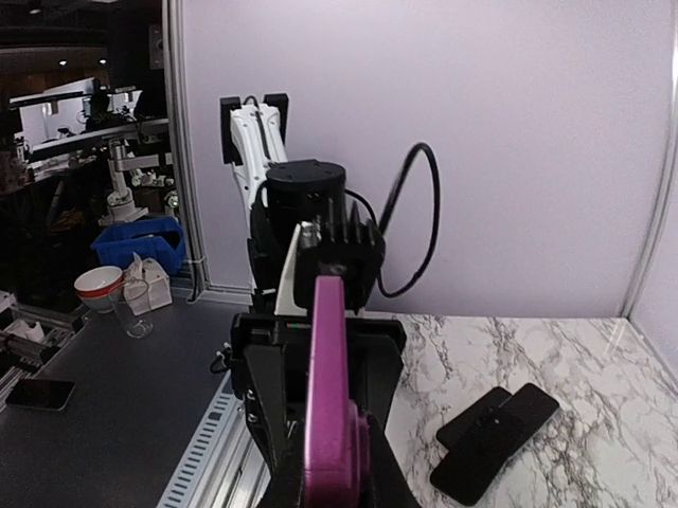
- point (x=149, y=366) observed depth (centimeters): 56.5
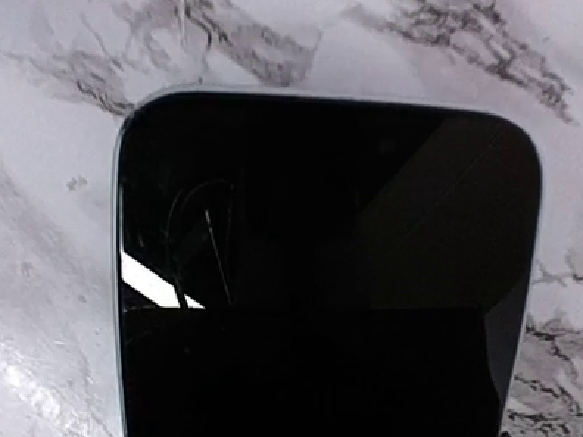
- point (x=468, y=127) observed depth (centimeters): 10.1
